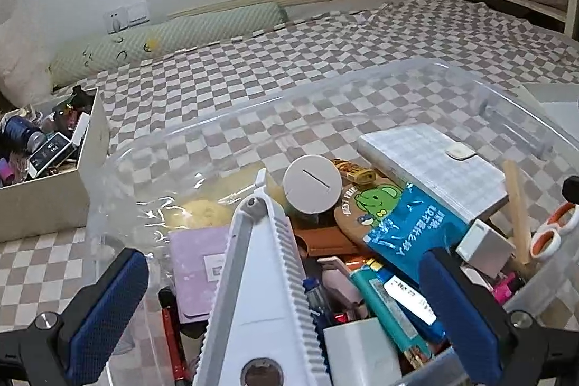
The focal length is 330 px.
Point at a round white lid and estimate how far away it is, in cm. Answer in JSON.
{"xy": [313, 184], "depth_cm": 26.7}
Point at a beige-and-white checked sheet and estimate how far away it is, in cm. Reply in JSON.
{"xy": [336, 44], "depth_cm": 92.7}
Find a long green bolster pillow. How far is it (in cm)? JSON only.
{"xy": [167, 39], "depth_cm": 103.4}
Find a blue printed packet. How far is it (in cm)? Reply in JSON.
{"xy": [410, 224], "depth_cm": 22.7}
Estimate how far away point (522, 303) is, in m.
0.119
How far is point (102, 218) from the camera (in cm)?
20.9
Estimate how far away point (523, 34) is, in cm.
89.7
